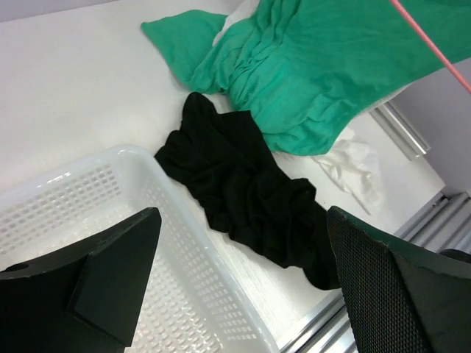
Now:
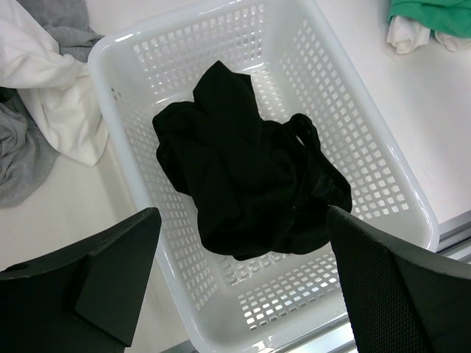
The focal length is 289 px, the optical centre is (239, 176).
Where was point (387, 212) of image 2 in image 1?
[244, 338]
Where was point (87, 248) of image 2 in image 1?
on the gripper
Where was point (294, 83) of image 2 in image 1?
hidden
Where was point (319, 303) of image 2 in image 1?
out of view
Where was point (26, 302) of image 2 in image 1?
on the gripper
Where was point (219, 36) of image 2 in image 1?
[69, 196]
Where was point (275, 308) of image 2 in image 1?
out of view
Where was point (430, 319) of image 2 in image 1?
on the gripper
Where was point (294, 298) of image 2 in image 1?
out of view
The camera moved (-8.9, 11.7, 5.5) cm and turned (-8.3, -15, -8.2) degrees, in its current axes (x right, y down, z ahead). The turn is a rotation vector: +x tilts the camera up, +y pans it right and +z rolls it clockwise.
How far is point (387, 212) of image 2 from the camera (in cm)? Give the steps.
Match in image 1: (244, 338)
Lens distortion: small
Corrected for the turn = (244, 338) rotated by (8.3, 15, 8.2) degrees = (299, 295)
Shift in x = 299 - 387 = -88 px
Pixels from centre = 299 - 239 = 60 px
Depth = (focal length * move right - pixels from centre * move ahead) / shift = (289 * (-8.9) - 60 * 5.5) / (-88) = (-2572.1 - 330) / (-88) = -2902.1 / (-88) = 33.0 cm
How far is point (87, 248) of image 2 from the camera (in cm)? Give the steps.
Match in image 1: it moves with the camera, so can't triangulate
Estimated depth ≈ 9.1 cm
